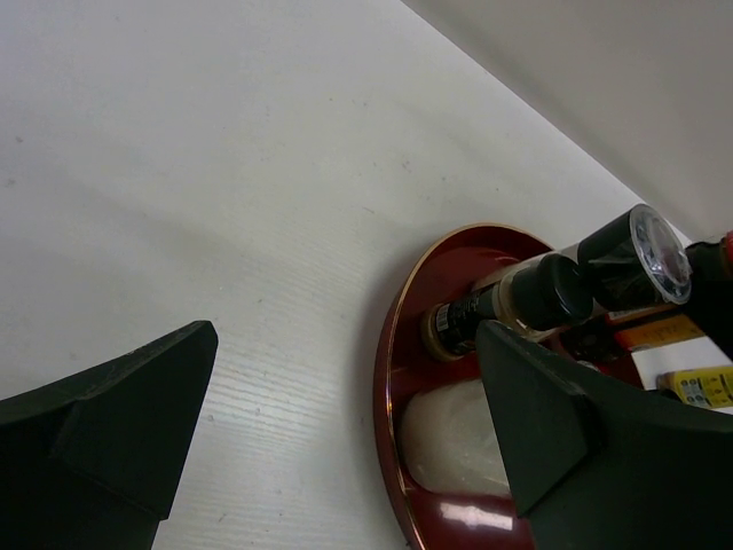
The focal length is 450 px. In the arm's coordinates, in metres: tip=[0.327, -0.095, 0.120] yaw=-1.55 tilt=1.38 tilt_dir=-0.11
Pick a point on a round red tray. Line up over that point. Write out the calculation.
Round red tray: pixel (436, 521)
Where the gripper would land: (231, 391)
Offset right in the image ≈ 0.132 m
Offset up in the image ≈ -0.062 m
Image right, in the arm's axes = (cos(yaw), sin(yaw)) = (cos(-1.55), sin(-1.55)) = (0.021, -1.000)
Image up, in the arm's axes = (-sin(yaw), cos(yaw)) = (1.000, 0.021)
Move = offset right × image right + offset up × image up = 0.132 × (0.021, -1.000) + (-0.062) × (1.000, 0.021) = (-0.059, -0.133) m
Target = tip + move = (0.327, -0.095) + (-0.059, -0.133) = (0.268, -0.228) m
Length of the move = √((-0.059)² + (-0.133)²) = 0.145 m
Lined up before the move (within 0.02 m)? 0.145 ≥ 0.02, so no
